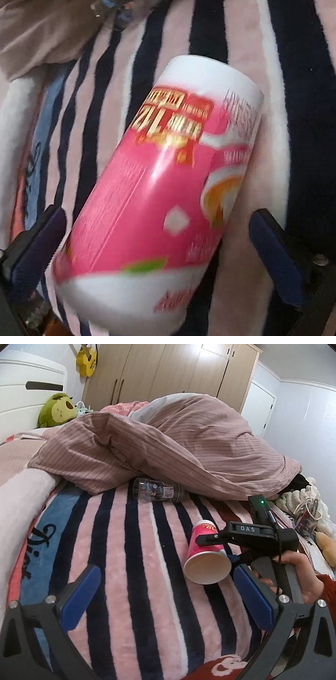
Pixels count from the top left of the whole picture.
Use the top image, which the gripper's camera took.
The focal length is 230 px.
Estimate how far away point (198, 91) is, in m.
0.090
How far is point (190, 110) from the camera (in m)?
0.089
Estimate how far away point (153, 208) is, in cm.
8.2
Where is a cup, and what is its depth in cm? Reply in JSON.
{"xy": [155, 189], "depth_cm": 8.4}
